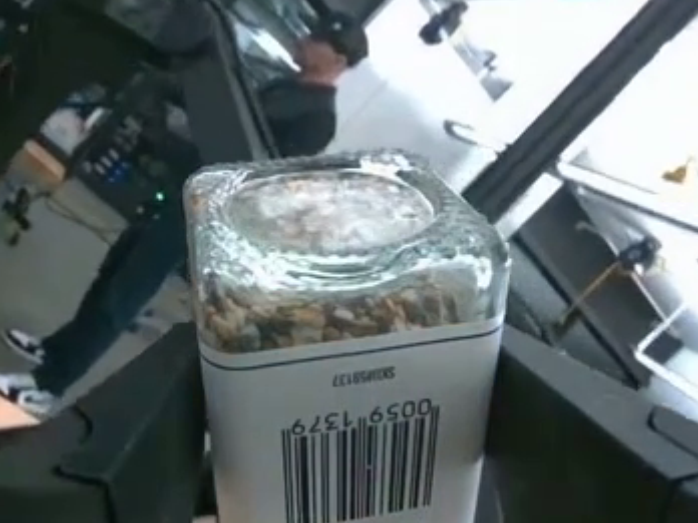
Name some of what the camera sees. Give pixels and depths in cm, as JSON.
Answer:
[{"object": "jar", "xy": [345, 335], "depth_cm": 8.4}]

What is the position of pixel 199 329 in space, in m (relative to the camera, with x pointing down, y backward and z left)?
(0.009, -0.086, 0.020)

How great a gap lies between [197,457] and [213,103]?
0.336 m

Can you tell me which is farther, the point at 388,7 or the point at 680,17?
the point at 388,7

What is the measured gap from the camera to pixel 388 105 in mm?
4862

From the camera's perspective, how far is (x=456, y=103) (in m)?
4.907

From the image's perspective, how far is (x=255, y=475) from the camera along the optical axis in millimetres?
91

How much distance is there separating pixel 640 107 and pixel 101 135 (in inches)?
108.49

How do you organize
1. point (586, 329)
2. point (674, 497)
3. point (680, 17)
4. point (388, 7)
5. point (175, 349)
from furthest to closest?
point (586, 329), point (388, 7), point (680, 17), point (175, 349), point (674, 497)

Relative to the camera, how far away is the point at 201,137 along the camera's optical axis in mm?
395

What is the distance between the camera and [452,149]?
493.6 centimetres

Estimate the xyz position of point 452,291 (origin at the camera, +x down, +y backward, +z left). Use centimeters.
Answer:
(0.4, -8.8, -1.3)

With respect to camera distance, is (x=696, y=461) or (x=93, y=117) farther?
(x=93, y=117)

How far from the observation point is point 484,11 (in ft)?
14.621

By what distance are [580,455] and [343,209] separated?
4.6 cm

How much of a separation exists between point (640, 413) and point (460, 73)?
5080mm

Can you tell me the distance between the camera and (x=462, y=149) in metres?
4.933

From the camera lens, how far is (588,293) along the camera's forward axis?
565.7cm
